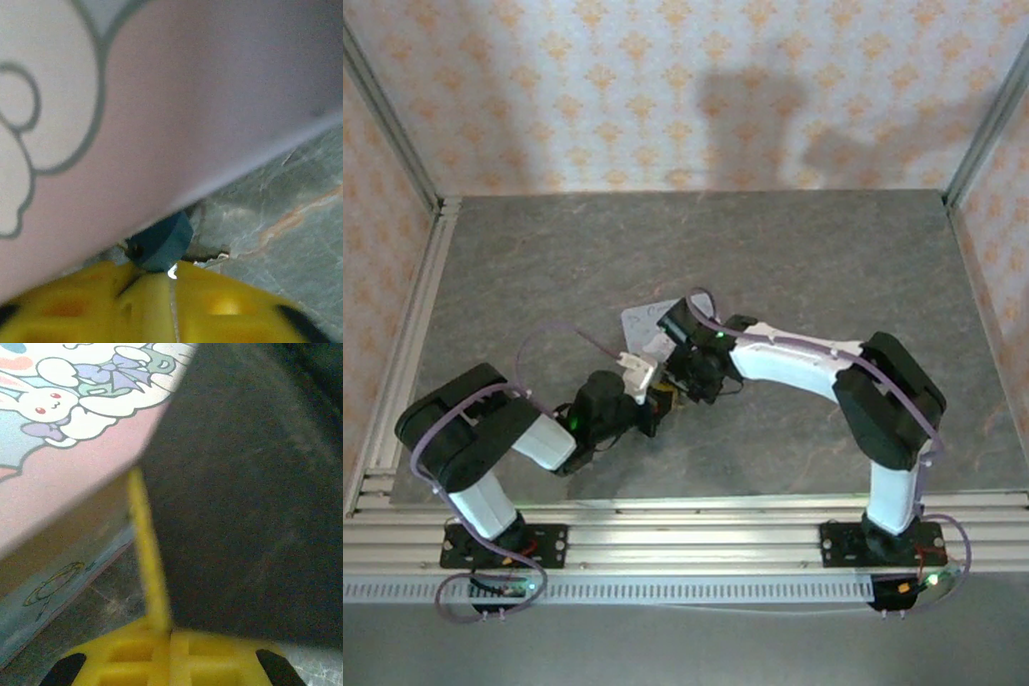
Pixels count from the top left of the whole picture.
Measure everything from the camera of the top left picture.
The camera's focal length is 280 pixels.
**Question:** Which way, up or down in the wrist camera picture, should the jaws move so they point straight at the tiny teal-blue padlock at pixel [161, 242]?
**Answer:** Up.

